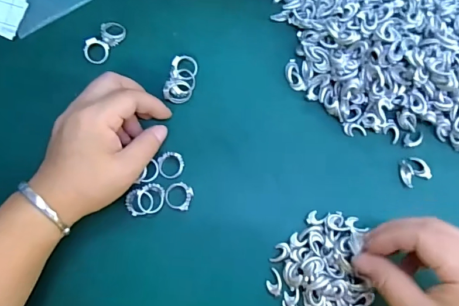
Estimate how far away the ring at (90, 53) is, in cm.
36.0
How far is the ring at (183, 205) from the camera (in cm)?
33.7
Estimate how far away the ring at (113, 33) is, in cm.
36.4
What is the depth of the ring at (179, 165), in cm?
34.1
